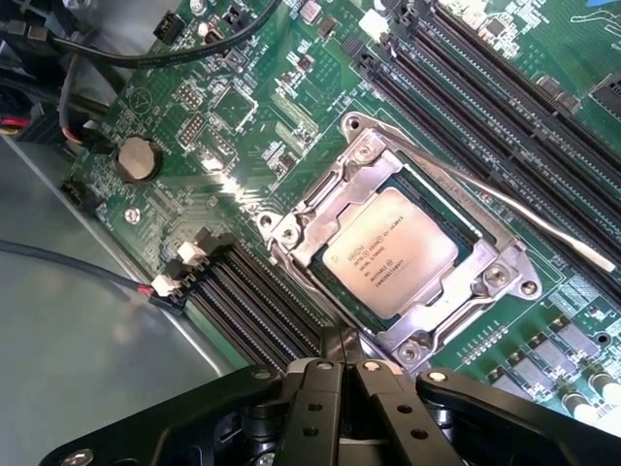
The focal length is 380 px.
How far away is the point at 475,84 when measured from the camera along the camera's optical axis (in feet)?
0.469

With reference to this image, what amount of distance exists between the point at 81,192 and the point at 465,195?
0.578ft

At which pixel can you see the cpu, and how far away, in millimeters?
(390, 254), 150 millimeters

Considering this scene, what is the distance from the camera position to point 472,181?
0.453 feet

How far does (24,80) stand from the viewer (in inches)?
7.84

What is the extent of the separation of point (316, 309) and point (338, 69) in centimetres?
10.2

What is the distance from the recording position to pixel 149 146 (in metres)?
0.177

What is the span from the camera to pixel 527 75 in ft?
0.458

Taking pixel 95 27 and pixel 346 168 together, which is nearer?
pixel 346 168

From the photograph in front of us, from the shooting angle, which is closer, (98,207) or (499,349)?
(499,349)

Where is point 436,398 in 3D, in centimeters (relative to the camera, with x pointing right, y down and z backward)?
(3.3, 4.2, -9.8)

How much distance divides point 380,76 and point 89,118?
0.448ft

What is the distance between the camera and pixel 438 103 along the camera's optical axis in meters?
0.147

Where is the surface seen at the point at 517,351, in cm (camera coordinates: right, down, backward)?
(8.2, 4.5, -14.9)

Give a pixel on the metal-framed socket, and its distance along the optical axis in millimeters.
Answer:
[311, 209], 159 millimeters

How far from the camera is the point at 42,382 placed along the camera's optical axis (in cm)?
11.9

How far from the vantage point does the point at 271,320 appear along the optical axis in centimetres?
17.3

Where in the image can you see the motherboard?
[242, 116]

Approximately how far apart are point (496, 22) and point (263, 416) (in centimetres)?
15.6

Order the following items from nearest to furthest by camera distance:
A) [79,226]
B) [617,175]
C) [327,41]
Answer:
[617,175]
[327,41]
[79,226]
